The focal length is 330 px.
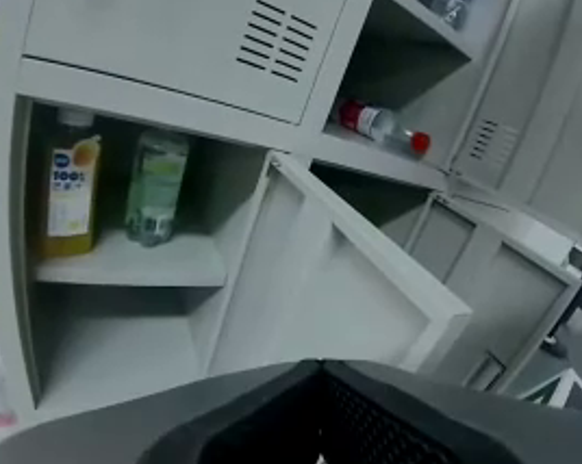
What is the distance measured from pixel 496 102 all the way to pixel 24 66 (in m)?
0.563

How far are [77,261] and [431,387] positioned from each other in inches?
16.84

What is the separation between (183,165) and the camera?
0.438m

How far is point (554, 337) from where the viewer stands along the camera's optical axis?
148.6cm

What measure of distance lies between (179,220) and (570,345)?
2207 millimetres

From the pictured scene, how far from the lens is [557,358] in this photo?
1.385 metres

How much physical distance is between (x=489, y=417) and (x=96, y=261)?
445 millimetres

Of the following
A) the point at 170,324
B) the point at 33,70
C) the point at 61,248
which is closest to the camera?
the point at 33,70

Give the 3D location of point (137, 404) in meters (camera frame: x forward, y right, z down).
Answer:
(0.079, -0.040, 0.046)

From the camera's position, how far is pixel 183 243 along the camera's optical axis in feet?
1.635

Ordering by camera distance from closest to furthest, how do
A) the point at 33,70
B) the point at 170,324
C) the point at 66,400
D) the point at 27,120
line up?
the point at 33,70 → the point at 27,120 → the point at 66,400 → the point at 170,324

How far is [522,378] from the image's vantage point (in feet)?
4.038

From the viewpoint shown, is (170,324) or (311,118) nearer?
(311,118)

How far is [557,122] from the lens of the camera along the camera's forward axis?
0.327 m

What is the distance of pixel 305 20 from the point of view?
0.900ft

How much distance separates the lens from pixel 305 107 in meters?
0.325

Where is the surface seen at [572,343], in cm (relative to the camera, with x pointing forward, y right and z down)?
(156.6, 169.1, 72.8)

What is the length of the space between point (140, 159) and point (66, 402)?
367 mm

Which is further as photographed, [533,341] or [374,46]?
[374,46]

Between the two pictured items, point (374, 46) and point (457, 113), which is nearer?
point (457, 113)

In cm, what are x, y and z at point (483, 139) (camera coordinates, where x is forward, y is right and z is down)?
(43.1, 28.8, -13.6)

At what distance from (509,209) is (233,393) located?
2.408 feet

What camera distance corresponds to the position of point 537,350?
1420 mm
